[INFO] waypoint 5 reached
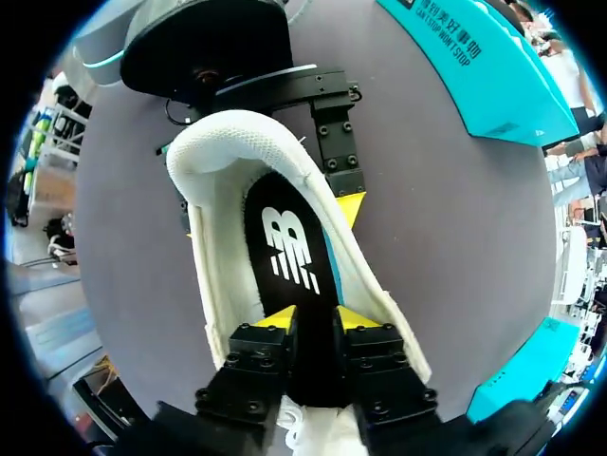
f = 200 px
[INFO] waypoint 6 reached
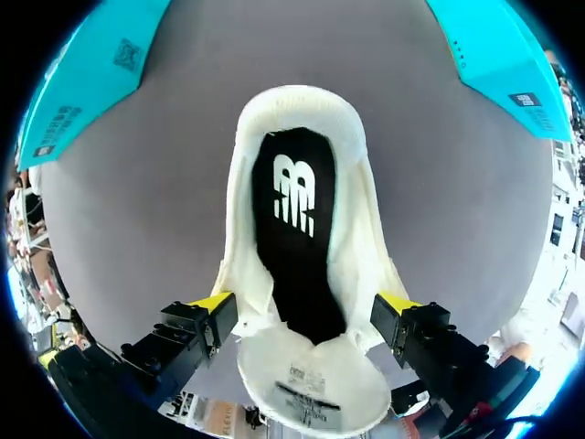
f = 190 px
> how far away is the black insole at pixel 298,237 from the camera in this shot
around 15 cm
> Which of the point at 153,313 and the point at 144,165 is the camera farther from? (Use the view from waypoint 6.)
the point at 153,313
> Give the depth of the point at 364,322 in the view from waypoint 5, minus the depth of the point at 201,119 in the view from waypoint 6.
-5 cm
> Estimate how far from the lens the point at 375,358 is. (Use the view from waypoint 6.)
around 26 cm
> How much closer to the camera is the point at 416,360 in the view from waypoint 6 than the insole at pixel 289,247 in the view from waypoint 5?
7 cm
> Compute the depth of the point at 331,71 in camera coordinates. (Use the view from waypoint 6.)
around 14 cm
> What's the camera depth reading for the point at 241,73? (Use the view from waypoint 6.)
around 13 cm
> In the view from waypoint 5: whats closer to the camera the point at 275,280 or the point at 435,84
the point at 275,280
